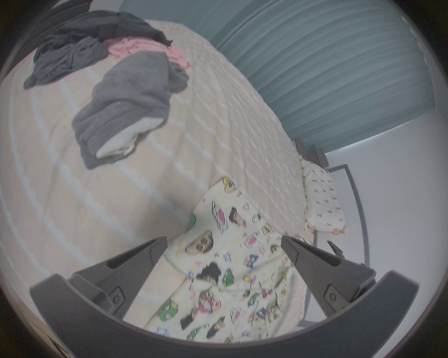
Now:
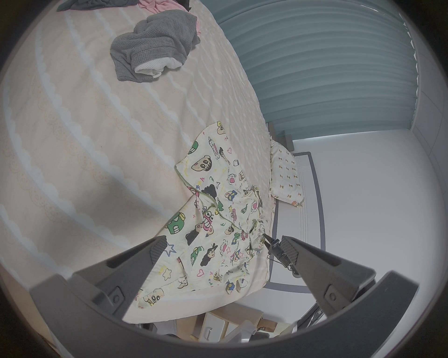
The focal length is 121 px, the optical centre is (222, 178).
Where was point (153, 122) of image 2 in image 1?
[133, 212]
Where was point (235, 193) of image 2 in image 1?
[255, 257]
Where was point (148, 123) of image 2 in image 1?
[127, 215]
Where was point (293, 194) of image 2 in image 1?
[334, 221]
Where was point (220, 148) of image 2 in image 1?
[232, 209]
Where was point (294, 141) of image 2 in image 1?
[327, 154]
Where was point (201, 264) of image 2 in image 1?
[207, 336]
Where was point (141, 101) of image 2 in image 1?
[116, 188]
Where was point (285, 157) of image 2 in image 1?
[319, 177]
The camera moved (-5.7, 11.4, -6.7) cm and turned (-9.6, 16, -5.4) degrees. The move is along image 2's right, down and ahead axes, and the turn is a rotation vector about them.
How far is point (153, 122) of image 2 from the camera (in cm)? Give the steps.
Match in image 1: (133, 212)
Lens distortion: too large to triangulate
Estimated depth ≈ 18.5 cm
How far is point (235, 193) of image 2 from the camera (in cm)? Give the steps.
Match in image 1: (255, 257)
Lens distortion: too large to triangulate
Estimated depth ≈ 39.2 cm
